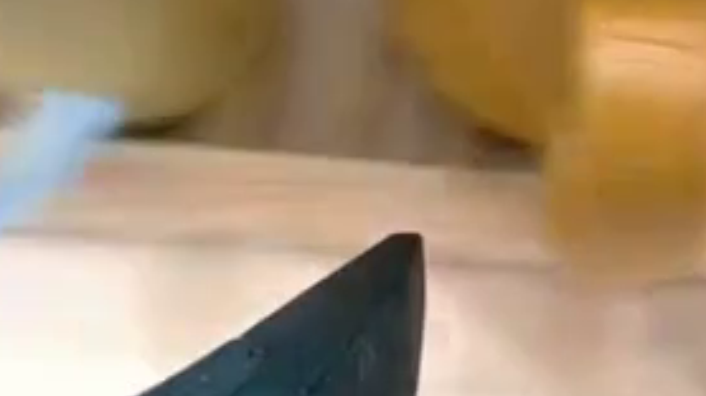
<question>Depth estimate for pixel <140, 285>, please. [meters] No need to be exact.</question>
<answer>Maybe 0.20 m.</answer>
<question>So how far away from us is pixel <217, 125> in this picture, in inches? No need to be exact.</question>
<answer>The depth is 8 in.</answer>
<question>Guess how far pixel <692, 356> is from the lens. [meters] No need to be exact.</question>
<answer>Close to 0.18 m.</answer>
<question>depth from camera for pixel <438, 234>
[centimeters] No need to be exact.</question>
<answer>Approximately 18 cm.</answer>
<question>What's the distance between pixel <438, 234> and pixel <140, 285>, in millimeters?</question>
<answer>About 67 mm.</answer>
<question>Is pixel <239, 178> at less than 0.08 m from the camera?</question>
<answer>No</answer>
